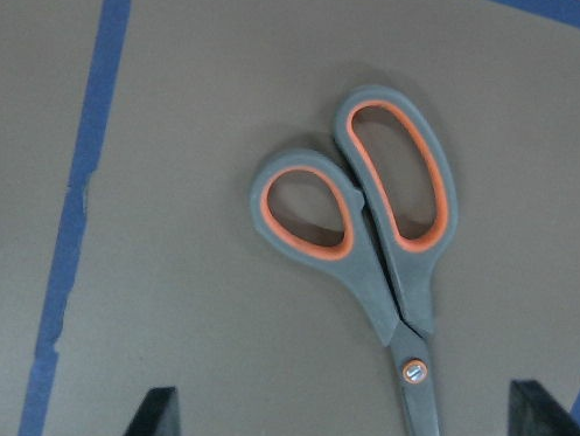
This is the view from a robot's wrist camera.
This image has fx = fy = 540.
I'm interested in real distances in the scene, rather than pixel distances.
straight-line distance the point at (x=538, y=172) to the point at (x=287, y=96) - 107 mm
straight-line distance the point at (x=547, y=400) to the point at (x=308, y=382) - 125 mm
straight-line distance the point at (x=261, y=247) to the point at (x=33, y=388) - 116 mm
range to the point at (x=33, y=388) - 235 mm
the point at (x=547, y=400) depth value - 132 mm
